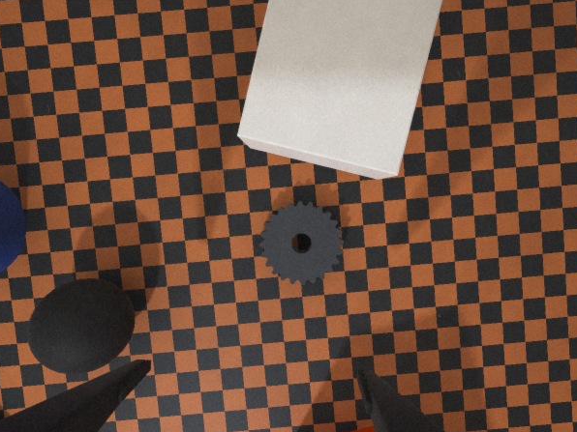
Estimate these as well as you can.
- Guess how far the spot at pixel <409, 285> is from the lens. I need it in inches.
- 7.3 inches.
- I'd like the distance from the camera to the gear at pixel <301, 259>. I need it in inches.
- 7.0 inches.
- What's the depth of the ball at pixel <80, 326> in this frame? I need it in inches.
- 6.0 inches.
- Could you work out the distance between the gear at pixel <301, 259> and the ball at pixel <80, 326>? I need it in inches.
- 3.9 inches.
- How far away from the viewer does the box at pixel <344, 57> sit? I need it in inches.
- 5.6 inches.
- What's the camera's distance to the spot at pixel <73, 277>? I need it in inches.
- 7.6 inches.
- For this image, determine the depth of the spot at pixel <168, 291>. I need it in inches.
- 7.5 inches.
